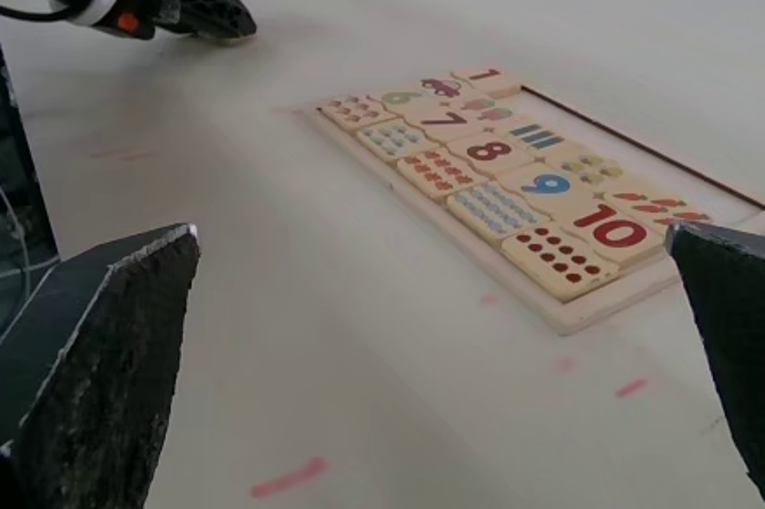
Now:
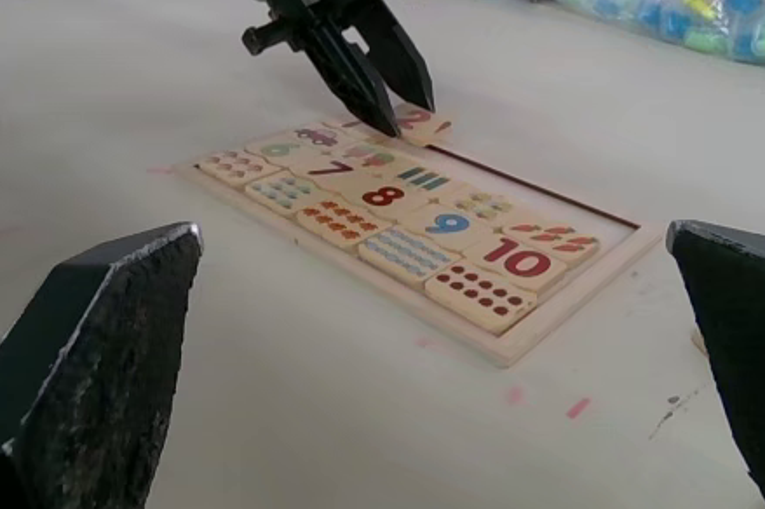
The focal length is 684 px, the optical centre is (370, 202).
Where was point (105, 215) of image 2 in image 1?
[227, 148]
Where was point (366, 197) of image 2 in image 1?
[471, 151]
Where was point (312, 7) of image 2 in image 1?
moved
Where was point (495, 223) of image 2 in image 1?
[598, 189]
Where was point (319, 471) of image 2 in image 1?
[348, 402]
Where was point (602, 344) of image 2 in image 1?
[679, 326]
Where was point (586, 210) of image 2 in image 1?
[709, 183]
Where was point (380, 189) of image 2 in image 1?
[488, 143]
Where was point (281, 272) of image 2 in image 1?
[368, 216]
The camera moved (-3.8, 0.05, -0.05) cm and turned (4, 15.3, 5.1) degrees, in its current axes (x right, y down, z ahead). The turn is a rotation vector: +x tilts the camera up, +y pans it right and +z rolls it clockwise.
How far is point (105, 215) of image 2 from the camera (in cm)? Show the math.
Same point in image 1: (227, 148)
Lens distortion: small
Corrected for the turn = (227, 148) rotated by (-4, -15.3, -5.1) degrees = (18, 216)
Parallax in x = 18 − 105 = -87 px
Pixels from centre = 18 − 370 = -352 px
Depth = (focal length × move right − pixels from centre × move ahead) / parallax = (684 × (-3.8) − (-352) × (-0.05)) / (-87) = (-2599.2 − 17.6) / (-87) = -2616.8 / (-87) = 30.1 cm
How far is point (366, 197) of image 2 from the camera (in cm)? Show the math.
Same point in image 1: (471, 151)
Lens distortion: small
Corrected for the turn = (471, 151) rotated by (-4, -15.3, -5.1) degrees = (285, 199)
Parallax in x = 285 − 366 = -81 px
Pixels from centre = 285 − 370 = -85 px
Depth = (focal length × move right − pixels from centre × move ahead) / parallax = (684 × (-3.8) − (-85) × (-0.05)) / (-81) = (-2599.2 − 4.25) / (-81) = -2603.45 / (-81) = 32.1 cm
